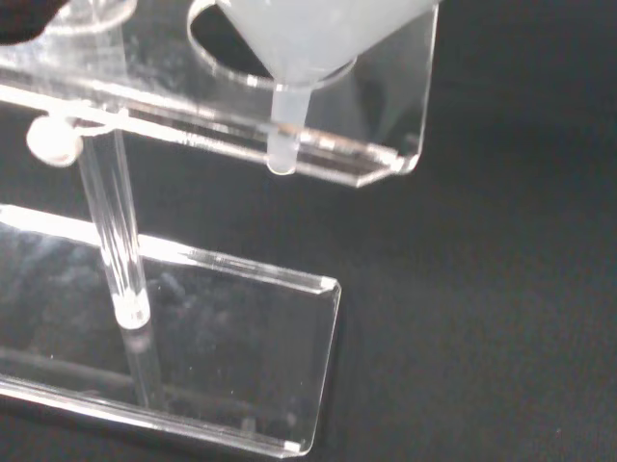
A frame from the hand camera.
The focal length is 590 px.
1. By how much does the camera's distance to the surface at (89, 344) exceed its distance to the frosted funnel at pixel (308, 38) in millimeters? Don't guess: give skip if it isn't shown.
161 millimetres
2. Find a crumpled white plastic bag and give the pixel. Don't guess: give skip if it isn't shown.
skip
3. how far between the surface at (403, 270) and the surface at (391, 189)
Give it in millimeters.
65 millimetres
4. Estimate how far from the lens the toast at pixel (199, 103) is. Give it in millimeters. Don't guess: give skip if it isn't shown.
skip
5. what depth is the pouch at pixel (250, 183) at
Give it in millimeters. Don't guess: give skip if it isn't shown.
skip
